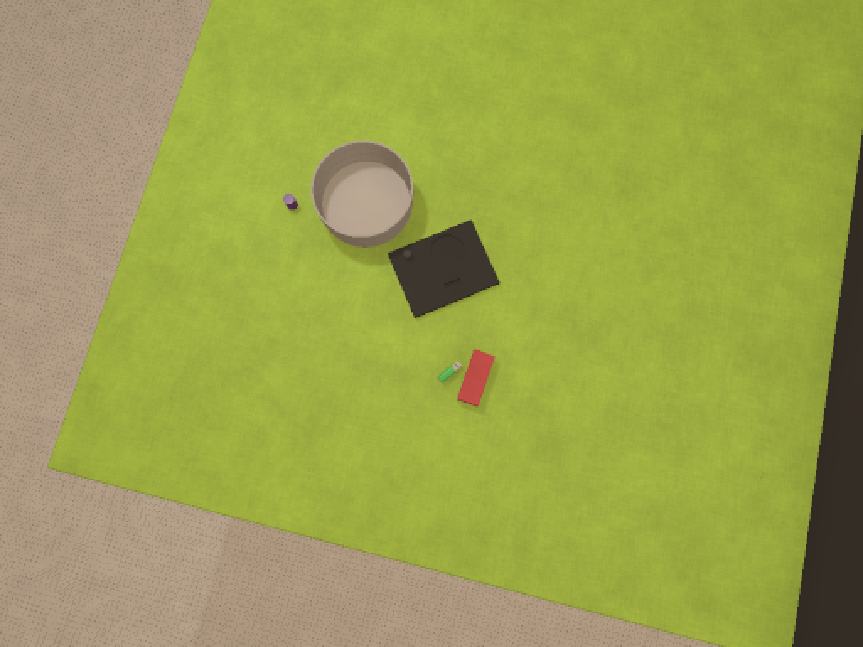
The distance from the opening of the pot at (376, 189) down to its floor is 0.055 m.
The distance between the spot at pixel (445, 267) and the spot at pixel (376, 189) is 0.156 m.
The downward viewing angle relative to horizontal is 79°.
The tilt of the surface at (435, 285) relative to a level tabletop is 1°.
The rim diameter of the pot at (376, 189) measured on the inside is 0.137 m.
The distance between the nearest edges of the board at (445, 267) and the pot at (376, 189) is 0.016 m.
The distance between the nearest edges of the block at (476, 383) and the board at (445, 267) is 0.075 m.
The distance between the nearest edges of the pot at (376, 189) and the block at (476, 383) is 0.200 m.
